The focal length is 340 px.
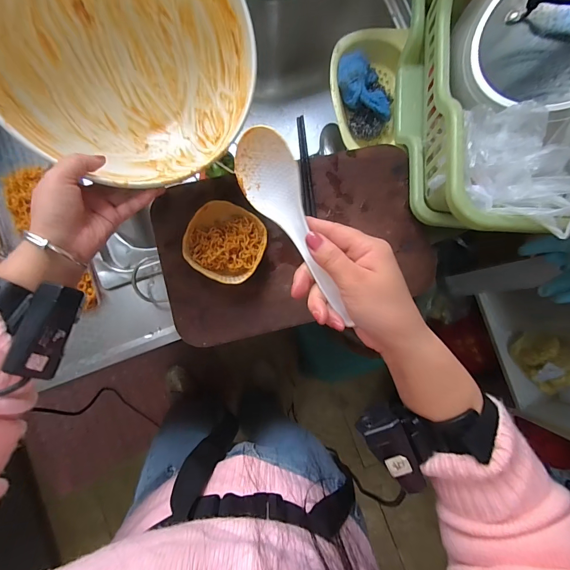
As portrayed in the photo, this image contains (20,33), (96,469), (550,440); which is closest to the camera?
(20,33)

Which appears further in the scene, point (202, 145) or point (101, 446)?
point (101, 446)

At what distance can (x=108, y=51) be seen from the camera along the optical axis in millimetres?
365

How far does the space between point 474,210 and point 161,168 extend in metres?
0.338

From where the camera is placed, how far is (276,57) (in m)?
0.672

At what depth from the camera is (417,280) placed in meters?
0.475

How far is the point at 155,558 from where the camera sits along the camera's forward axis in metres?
0.211

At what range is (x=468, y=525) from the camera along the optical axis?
0.826ft

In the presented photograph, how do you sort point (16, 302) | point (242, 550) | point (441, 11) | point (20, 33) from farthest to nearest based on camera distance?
1. point (441, 11)
2. point (20, 33)
3. point (16, 302)
4. point (242, 550)

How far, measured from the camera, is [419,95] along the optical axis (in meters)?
0.518

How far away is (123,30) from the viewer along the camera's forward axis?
364 millimetres

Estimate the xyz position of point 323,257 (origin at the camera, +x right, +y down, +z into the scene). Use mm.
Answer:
(29, -21, 259)

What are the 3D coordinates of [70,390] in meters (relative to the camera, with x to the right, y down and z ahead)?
(-0.714, 0.351, 1.140)

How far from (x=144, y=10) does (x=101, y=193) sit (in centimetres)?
20.2

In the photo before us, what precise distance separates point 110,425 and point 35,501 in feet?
1.220

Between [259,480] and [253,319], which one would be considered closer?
[259,480]

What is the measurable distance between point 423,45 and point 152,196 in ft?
1.476

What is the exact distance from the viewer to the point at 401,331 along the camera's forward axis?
0.808 feet

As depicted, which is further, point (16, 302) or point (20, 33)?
point (20, 33)

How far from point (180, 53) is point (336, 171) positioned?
231 millimetres

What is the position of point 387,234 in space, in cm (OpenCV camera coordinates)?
(14.0, -6.9, 46.7)

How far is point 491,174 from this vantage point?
1.194 ft

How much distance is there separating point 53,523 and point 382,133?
5.122 feet
